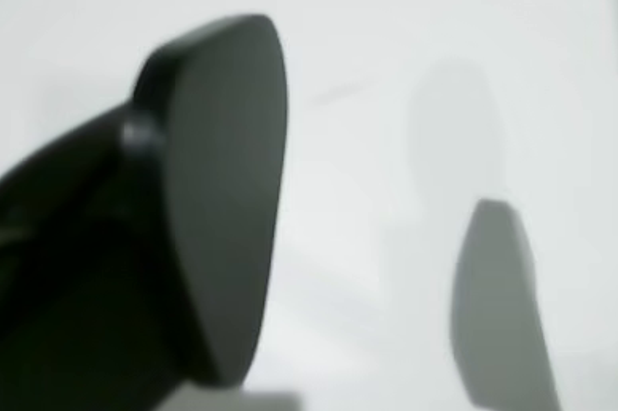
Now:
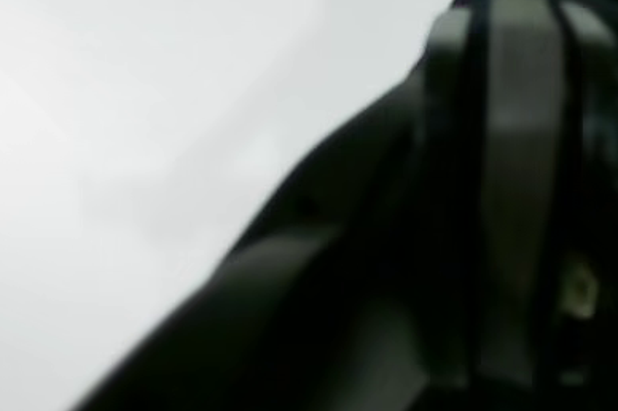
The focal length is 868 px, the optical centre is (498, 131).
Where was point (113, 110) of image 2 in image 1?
out of view
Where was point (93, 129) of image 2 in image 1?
out of view
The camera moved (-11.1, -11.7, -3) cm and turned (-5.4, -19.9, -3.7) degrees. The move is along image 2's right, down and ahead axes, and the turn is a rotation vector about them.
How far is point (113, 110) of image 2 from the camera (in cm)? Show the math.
In image 1: out of view, so can't triangulate
Estimated depth ~ 26.4 cm
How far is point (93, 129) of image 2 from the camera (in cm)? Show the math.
In image 1: out of view, so can't triangulate
Estimated depth ~ 26.3 cm
